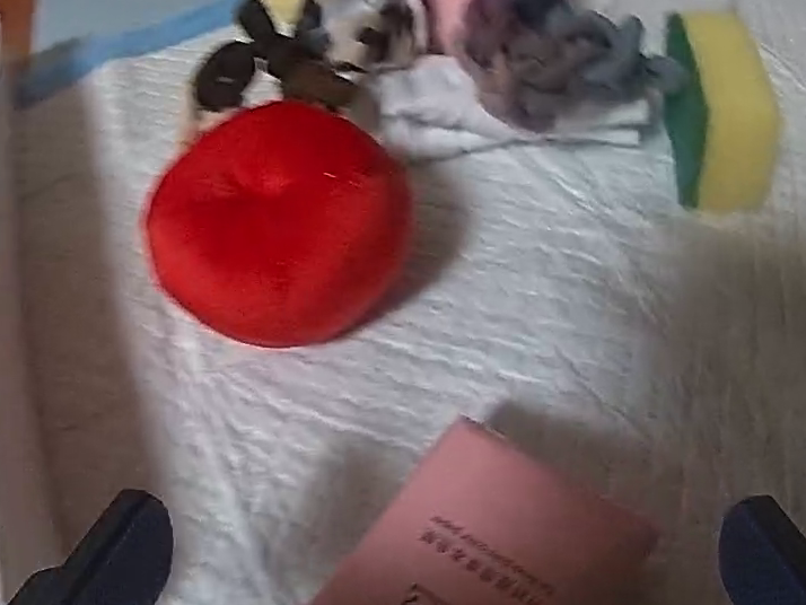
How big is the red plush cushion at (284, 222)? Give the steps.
True span ≈ 6.6 cm
Opposite edges: (203, 326), (358, 129)
Span in pixels = √((358 - 203)² + (326 - 129)²) = 251 px
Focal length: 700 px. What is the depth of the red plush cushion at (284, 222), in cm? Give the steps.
Depth = focal length · true span / span in pixels = 700 · 6.6 / 251 = 18.4 cm
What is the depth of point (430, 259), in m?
0.212
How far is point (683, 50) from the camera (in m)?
0.209
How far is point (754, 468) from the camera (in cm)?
16.6
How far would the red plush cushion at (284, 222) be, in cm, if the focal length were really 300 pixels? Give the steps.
Depth = focal length · true span / span in pixels = 300 · 6.6 / 251 = 7.9 cm
